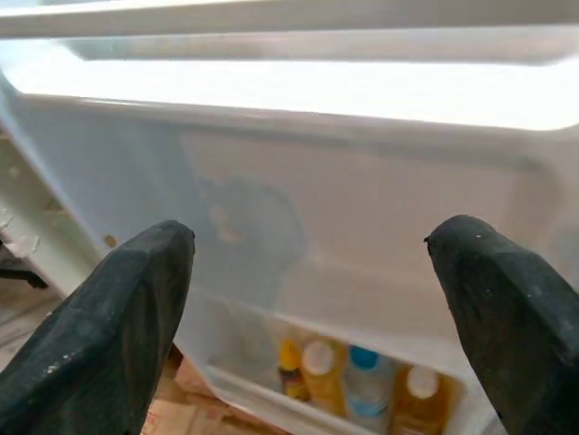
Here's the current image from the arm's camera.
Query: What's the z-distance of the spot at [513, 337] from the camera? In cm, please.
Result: 6.8 cm
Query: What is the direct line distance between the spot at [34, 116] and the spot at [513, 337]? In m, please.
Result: 0.346 m
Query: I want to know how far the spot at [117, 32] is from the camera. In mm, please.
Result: 184 mm
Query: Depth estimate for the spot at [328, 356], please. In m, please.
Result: 0.476 m
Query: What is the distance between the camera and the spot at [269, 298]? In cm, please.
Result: 36.9 cm
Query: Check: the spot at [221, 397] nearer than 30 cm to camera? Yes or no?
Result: no
